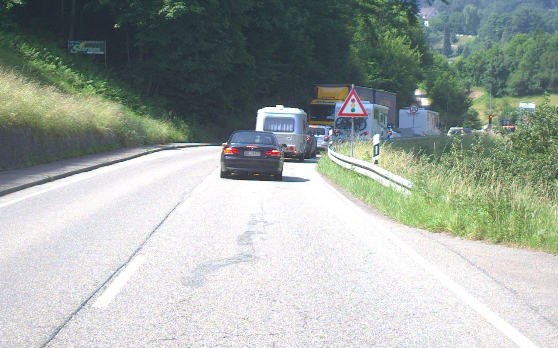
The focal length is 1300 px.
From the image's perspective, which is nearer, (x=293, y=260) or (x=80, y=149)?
(x=293, y=260)

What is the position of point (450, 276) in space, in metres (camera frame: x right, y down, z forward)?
(1.74, 1.04, 13.26)

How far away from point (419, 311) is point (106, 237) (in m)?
7.08

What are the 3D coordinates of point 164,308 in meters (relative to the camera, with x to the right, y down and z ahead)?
(-0.94, 1.09, 10.67)

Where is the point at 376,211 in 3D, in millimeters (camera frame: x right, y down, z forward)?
(1734, 666, 23020)

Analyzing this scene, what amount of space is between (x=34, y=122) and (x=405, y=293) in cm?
2718

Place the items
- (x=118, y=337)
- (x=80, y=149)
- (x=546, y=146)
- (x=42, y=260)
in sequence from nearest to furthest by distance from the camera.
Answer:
(x=118, y=337), (x=42, y=260), (x=546, y=146), (x=80, y=149)

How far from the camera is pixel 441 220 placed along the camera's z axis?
19.2 meters

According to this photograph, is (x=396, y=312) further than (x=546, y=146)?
No

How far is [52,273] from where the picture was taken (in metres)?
12.9

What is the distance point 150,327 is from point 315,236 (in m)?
8.06

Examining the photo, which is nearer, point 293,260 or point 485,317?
point 485,317

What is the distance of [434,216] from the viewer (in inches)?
769

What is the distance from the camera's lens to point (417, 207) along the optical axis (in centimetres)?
2045

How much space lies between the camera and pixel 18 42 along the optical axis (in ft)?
222

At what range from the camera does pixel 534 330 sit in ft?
32.4

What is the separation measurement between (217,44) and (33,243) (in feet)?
186

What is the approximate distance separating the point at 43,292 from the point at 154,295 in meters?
0.99

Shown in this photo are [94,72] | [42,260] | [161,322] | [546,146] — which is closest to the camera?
[161,322]

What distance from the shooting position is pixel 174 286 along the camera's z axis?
473 inches

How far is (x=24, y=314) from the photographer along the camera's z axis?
399 inches

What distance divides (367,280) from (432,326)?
2.88 meters

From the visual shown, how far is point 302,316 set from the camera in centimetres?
1036
